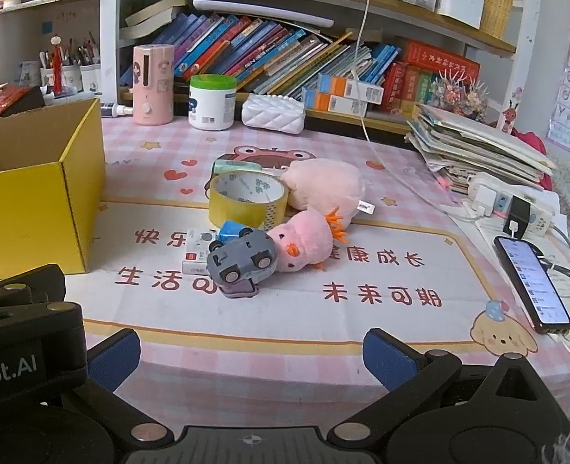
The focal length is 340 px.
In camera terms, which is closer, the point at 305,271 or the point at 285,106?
the point at 305,271

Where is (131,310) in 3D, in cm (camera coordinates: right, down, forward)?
(-12.9, 6.6, 26.8)

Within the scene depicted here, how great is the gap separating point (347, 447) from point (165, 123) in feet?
2.258

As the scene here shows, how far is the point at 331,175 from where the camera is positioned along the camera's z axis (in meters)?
0.392

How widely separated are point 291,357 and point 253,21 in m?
0.706

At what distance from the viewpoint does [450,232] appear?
0.469m

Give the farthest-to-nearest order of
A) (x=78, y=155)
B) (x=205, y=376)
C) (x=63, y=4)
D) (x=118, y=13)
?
(x=63, y=4) → (x=118, y=13) → (x=78, y=155) → (x=205, y=376)

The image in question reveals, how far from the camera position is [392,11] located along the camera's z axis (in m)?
0.659

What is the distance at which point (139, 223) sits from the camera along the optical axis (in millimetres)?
367

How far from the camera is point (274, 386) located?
24.3cm

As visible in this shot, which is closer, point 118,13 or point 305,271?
point 305,271

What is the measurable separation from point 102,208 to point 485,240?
0.536m

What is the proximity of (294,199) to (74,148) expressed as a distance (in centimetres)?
25.3

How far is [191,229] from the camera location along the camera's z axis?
0.348 metres

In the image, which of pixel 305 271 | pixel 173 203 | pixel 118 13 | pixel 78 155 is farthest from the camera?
pixel 118 13

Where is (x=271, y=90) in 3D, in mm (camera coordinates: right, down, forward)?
(-27, -325, 752)

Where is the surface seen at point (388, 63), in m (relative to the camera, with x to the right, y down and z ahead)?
(0.250, -0.394, 0.722)

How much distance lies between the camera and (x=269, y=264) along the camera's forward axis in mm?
289

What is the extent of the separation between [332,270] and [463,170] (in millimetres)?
397

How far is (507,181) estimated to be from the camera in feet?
1.841

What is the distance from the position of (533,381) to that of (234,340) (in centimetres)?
22.9

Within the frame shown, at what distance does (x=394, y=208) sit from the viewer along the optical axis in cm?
49.3
